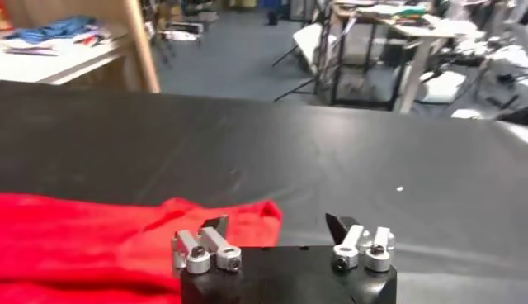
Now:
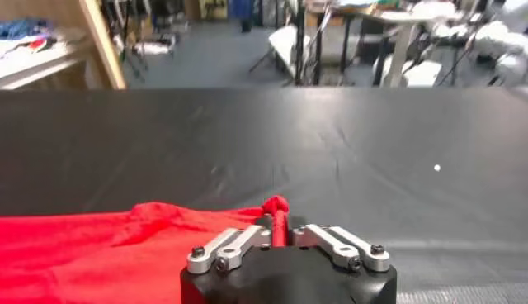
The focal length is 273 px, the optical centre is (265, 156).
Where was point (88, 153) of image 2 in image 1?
[139, 149]
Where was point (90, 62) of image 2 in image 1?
[129, 57]
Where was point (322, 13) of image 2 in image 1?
[347, 17]
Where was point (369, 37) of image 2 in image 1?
[395, 40]
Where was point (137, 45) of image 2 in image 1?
[166, 31]
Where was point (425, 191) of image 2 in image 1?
[389, 204]
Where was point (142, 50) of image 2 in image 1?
[170, 37]
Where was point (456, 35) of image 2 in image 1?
[474, 53]
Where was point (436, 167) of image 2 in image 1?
[404, 186]
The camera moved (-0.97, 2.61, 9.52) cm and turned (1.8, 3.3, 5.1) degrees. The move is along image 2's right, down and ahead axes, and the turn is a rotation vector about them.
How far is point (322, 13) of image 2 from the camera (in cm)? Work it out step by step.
Same point in image 1: (347, 17)
Lens distortion: small
Without the rotation = (347, 17) rotated by (-1.8, -3.3, -5.1) degrees = (317, 24)
Shift in y = 24 - 13 = 11 px
Pixels from centre = 24 - 156 = -132 px
Depth = (focal length · move down - pixels from centre · move ahead) / shift = (273 · 2.61 - (-132) · 9.52) / 11 = (712.53 - (-1256.64)) / 11 = 1969.17 / 11 = 179.0 cm
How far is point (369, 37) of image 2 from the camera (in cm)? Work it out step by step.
Same point in image 1: (395, 40)
Lens distortion: small
Without the rotation = (395, 40) rotated by (-1.8, -3.3, -5.1) degrees = (365, 43)
Shift in y = 43 - 37 = 6 px, too small to triangulate
Depth ≈ 340.1 cm
